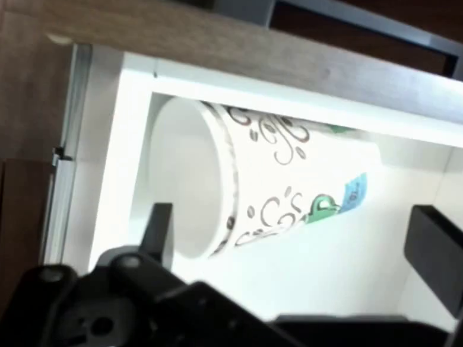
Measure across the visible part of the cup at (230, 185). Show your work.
Real size: about 12.4 cm
Endpoints: (148, 171), (354, 207)
Apparent size = sqrt((354 - 148)^2 + (207 - 171)^2) = 209 px
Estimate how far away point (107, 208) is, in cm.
17.8
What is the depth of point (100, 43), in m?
0.139
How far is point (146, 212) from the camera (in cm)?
26.3
